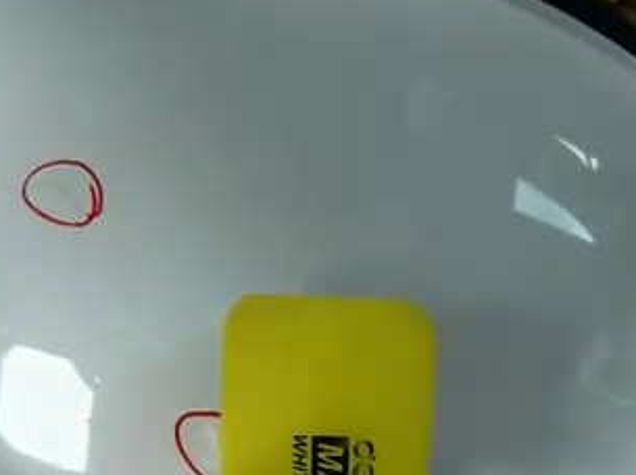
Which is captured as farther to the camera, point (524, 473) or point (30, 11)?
point (30, 11)

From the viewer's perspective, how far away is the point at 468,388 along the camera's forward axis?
0.146 meters

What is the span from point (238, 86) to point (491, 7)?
0.417 ft

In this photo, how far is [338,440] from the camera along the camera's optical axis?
0.083 meters

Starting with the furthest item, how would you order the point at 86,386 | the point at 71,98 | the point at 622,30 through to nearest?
the point at 622,30 > the point at 71,98 > the point at 86,386

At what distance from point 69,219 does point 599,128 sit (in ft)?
0.756

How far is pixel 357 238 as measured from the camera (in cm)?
15.3

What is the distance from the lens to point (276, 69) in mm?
164

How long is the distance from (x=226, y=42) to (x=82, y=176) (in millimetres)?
76

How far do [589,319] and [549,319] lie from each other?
0.072ft

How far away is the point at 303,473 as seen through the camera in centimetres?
8.0

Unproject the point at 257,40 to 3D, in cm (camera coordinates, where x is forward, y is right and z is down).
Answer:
(16.6, -2.4, -8.2)

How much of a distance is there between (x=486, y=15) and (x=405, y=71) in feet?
0.200

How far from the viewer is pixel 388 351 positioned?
89 millimetres

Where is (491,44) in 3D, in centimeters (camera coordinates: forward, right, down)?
(17.7, 7.7, -9.2)

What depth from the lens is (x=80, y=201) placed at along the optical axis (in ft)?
0.483

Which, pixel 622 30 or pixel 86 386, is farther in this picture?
pixel 622 30

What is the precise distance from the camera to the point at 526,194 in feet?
0.537

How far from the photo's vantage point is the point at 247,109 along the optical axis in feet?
0.523

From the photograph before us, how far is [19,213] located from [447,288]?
16.5 centimetres

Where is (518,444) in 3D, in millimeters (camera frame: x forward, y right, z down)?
(144, 79, 77)

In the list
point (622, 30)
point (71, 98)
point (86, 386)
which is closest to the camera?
point (86, 386)

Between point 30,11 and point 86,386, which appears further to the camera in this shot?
point 30,11
